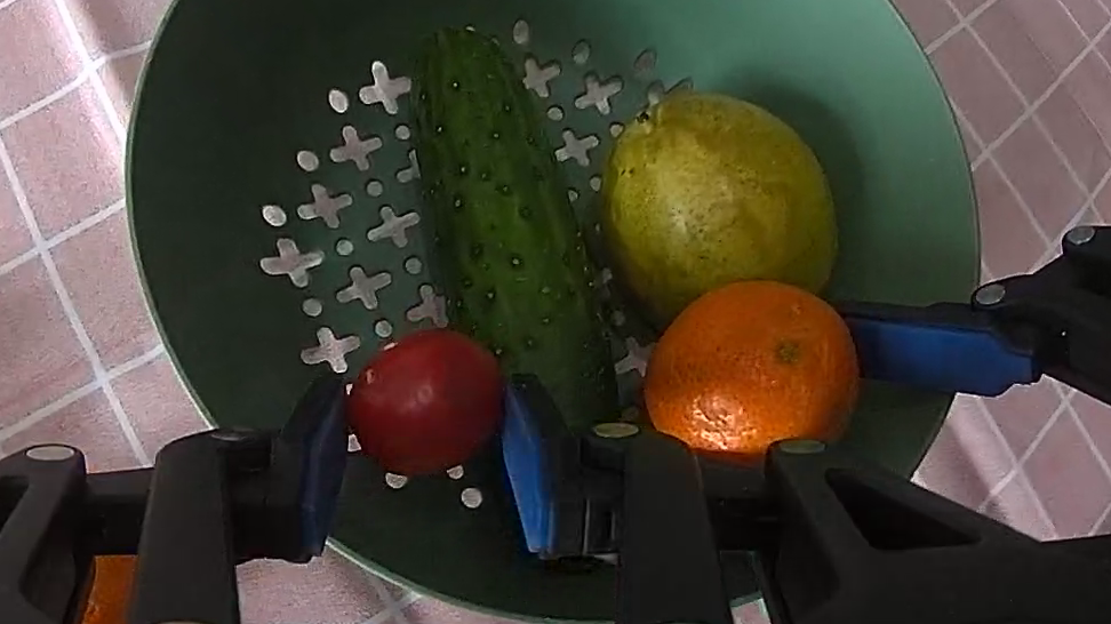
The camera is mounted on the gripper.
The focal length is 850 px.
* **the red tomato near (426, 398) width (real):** 2.8 cm.
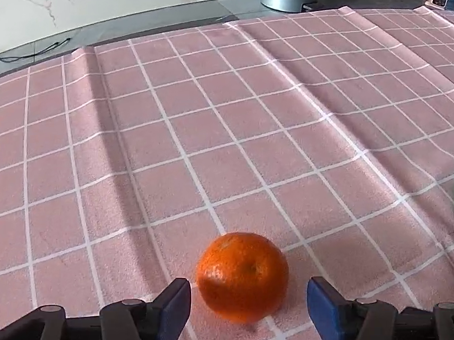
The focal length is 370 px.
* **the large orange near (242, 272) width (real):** 4.2 cm.
